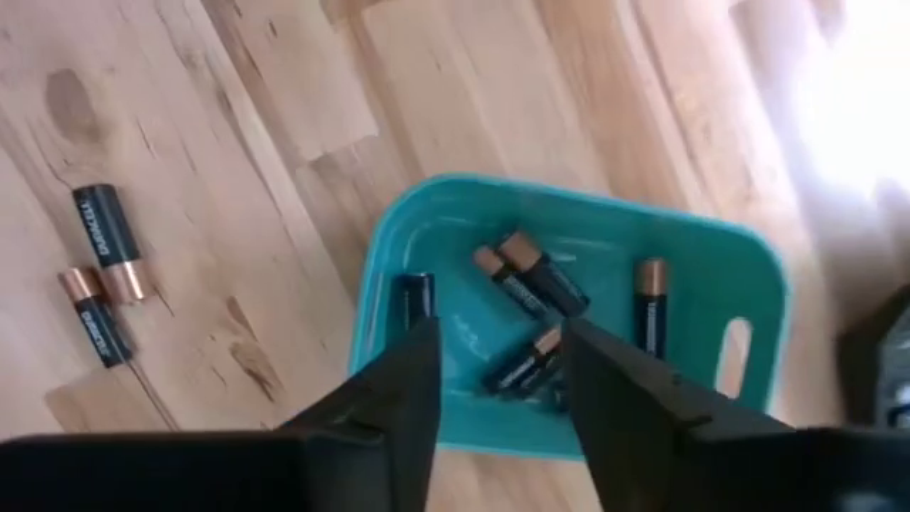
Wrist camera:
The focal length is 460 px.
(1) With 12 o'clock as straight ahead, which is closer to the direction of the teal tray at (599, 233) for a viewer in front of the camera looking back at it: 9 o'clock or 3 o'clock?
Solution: 9 o'clock.
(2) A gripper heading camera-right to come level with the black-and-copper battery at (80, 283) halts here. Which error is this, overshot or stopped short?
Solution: Overshot.
